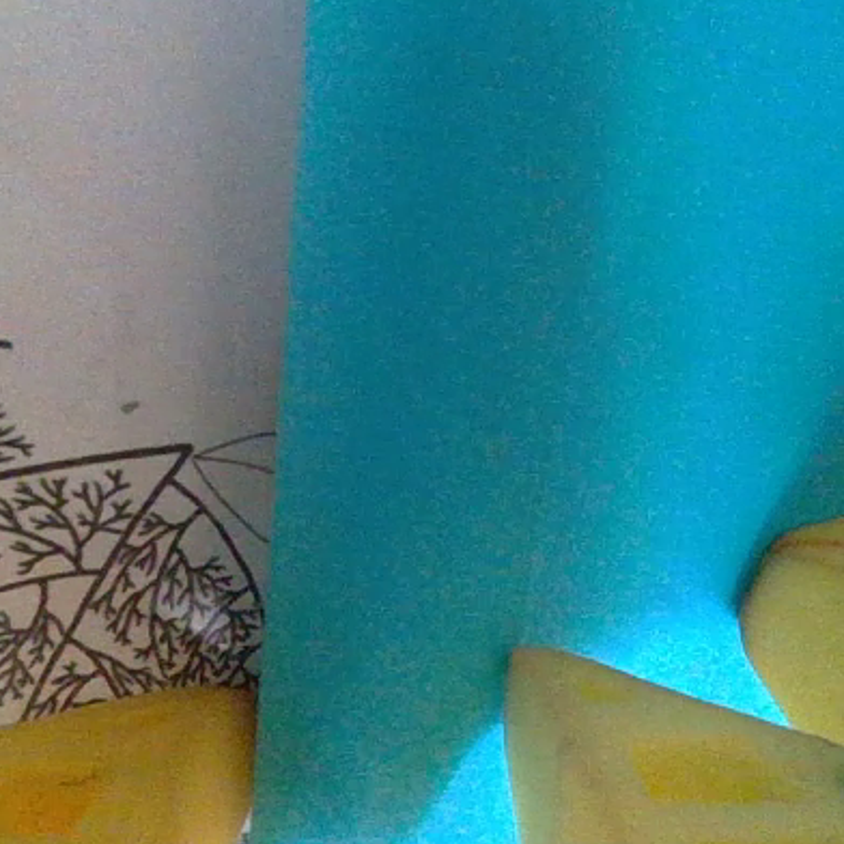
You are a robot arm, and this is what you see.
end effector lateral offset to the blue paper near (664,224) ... 3 centimeters to the right
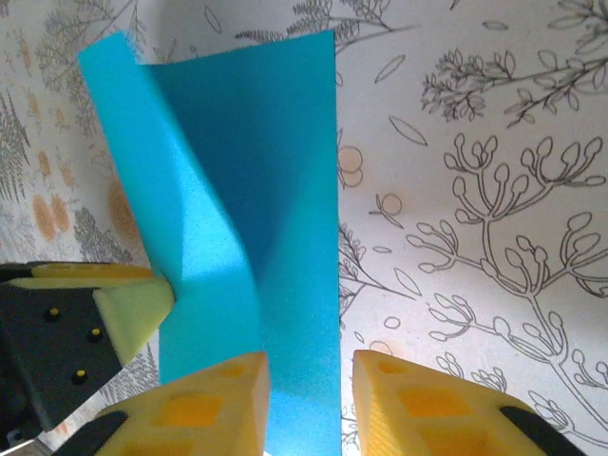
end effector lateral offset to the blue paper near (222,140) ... 3 centimeters to the left
